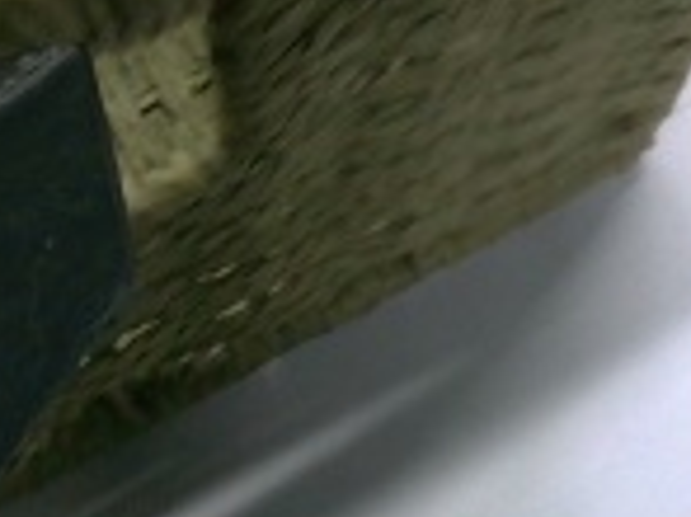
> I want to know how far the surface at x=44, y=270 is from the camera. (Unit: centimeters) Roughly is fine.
Roughly 8 centimeters from the viewpoint.
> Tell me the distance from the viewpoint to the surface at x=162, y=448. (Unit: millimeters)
Its depth is about 184 millimeters.
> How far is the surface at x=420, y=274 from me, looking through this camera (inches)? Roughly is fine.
The surface at x=420, y=274 sits about 8 inches away.
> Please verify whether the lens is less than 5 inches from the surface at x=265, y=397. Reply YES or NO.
NO.
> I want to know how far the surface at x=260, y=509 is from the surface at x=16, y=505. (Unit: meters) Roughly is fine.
The distance is about 0.04 meters.
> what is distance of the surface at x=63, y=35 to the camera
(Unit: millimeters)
I'd say 88 millimeters.
